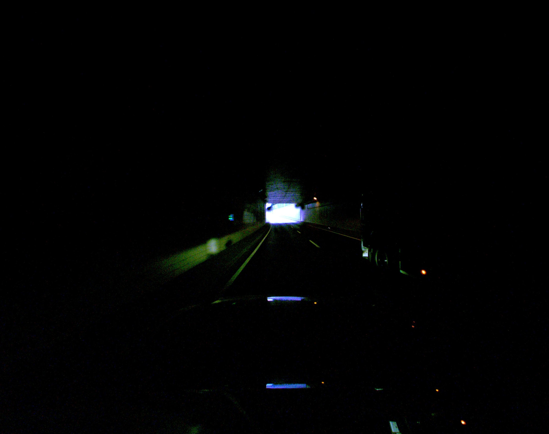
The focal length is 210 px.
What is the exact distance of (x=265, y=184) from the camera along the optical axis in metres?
19.9

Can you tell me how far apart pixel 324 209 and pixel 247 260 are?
23.5 meters

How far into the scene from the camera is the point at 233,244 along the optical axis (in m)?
10.7

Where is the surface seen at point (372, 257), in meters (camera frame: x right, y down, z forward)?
(2.38, 1.03, 5.18)

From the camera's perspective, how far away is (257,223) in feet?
74.3

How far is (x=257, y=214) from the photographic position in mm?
21990

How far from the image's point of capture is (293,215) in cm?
6832

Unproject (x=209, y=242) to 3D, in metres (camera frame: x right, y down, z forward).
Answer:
(-2.38, 0.91, 7.14)

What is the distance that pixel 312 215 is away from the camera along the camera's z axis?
38342 mm

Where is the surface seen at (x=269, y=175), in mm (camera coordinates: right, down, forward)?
(-707, -3050, 15987)

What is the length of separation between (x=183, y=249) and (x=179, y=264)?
44cm

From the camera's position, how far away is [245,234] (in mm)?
14233

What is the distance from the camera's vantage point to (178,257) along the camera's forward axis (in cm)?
492

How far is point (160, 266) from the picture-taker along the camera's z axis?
415cm
